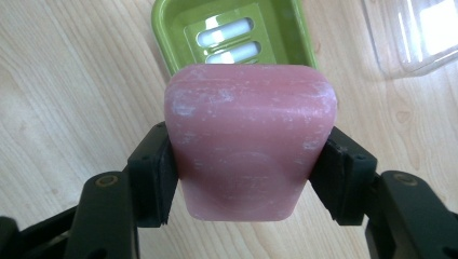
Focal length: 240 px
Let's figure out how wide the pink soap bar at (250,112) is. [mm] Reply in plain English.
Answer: That'd be about 47 mm.
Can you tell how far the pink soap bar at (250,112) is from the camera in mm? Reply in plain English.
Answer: I'd estimate 64 mm.
